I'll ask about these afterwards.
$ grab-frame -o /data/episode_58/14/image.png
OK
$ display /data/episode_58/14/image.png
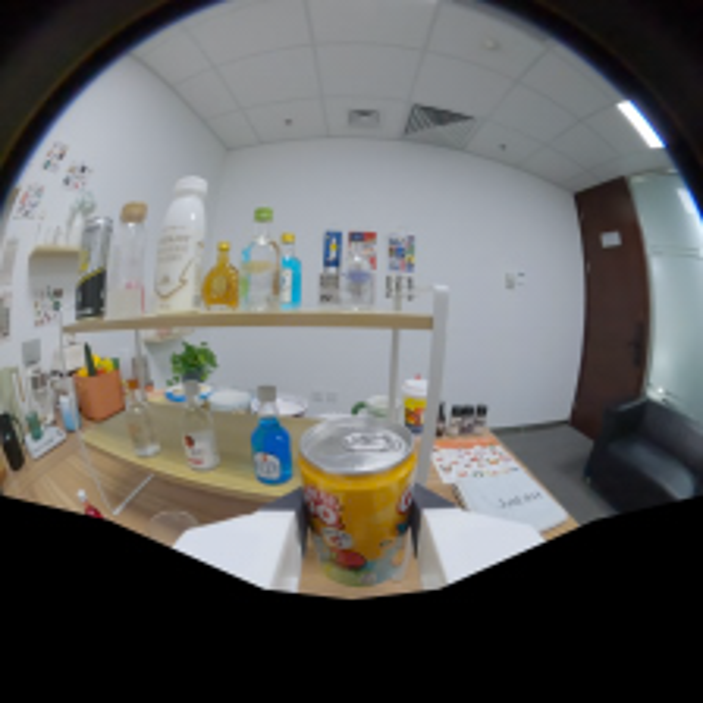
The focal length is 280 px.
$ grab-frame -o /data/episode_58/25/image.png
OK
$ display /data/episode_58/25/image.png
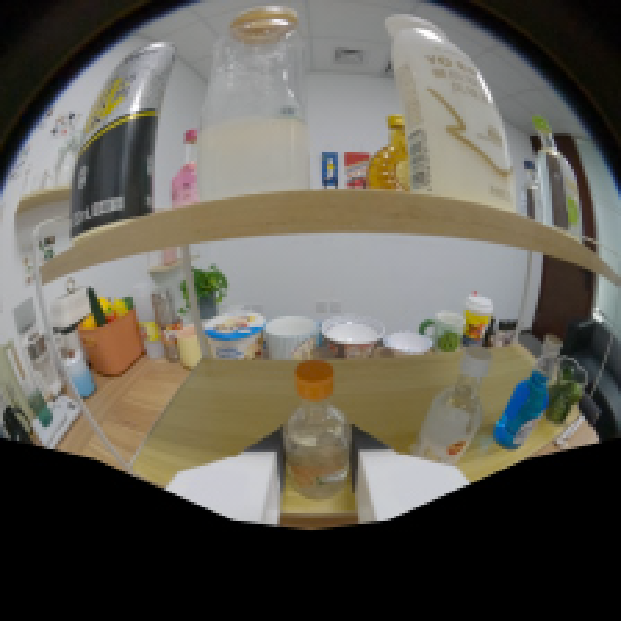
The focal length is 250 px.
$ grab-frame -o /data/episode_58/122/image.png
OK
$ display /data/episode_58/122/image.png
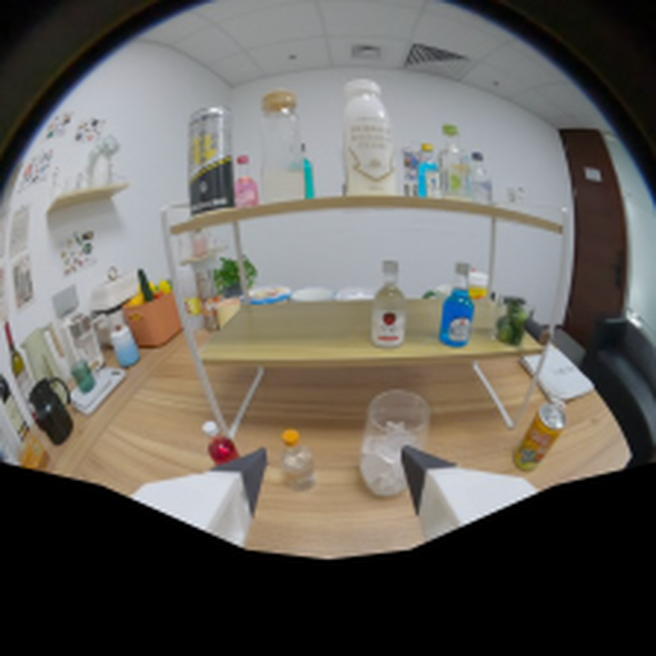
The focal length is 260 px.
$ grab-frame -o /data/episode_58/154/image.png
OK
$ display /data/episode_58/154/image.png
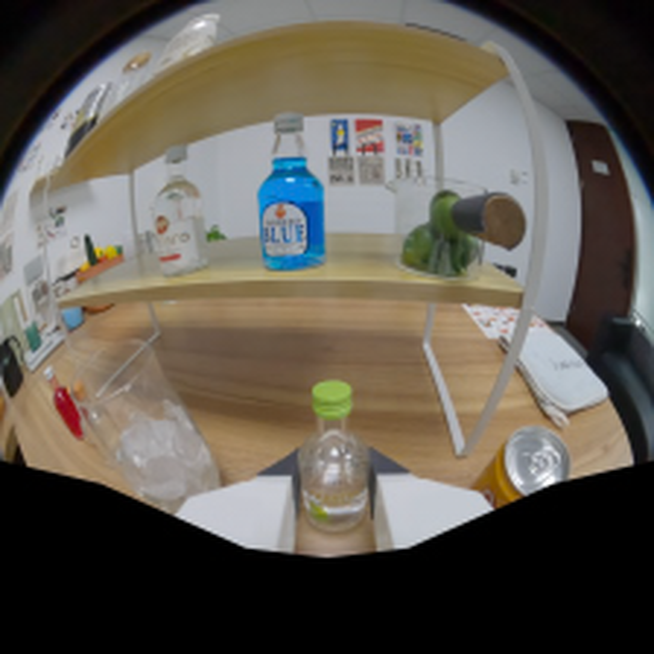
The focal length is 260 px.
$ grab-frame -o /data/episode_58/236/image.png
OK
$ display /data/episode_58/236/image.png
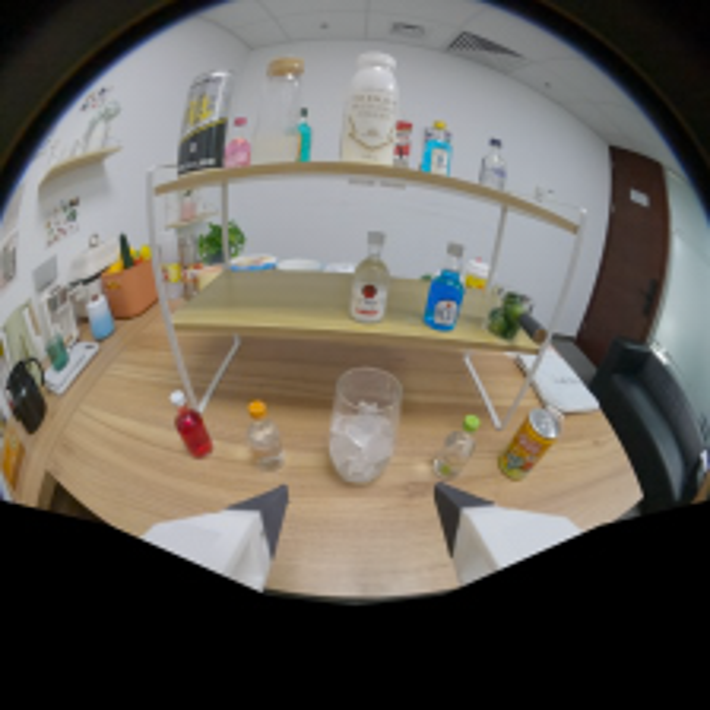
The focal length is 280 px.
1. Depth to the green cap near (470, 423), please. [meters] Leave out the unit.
0.28
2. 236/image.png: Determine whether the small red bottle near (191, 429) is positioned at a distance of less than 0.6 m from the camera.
yes
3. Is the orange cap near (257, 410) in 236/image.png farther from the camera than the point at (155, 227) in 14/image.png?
no
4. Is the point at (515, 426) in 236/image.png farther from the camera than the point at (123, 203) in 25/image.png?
yes
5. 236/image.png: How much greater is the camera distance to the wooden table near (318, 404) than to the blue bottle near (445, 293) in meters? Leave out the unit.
0.14
